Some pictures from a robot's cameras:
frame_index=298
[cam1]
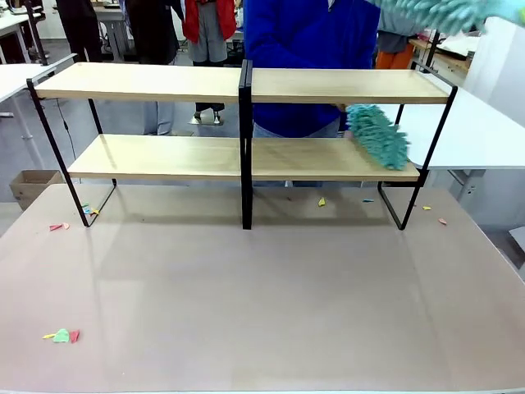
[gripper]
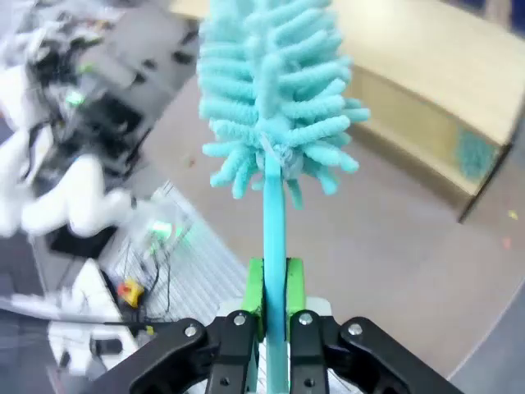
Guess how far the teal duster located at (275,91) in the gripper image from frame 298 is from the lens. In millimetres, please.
110 millimetres

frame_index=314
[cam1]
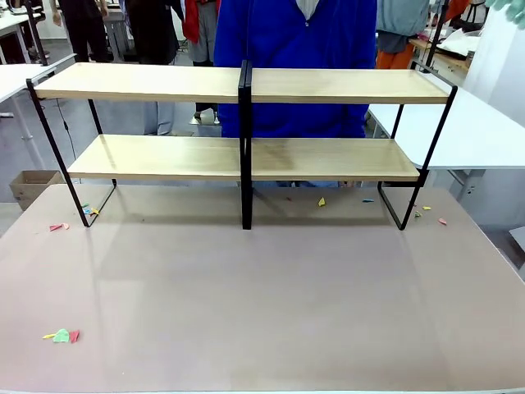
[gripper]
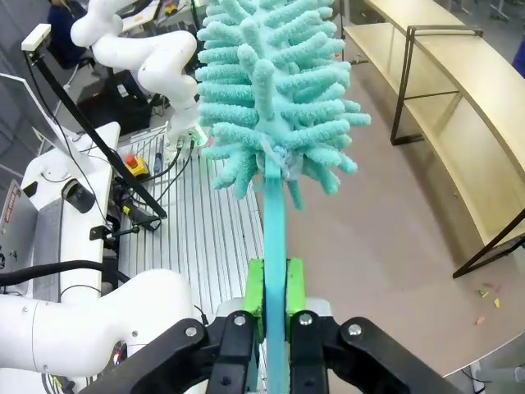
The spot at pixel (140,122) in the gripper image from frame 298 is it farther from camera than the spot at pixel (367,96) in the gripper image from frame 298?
yep

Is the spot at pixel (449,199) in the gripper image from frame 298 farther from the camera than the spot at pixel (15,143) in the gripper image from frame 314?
nope

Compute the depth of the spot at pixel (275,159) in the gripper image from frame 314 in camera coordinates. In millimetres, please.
121 millimetres

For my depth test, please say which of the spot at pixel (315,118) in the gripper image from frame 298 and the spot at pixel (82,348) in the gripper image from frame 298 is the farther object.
the spot at pixel (82,348) in the gripper image from frame 298

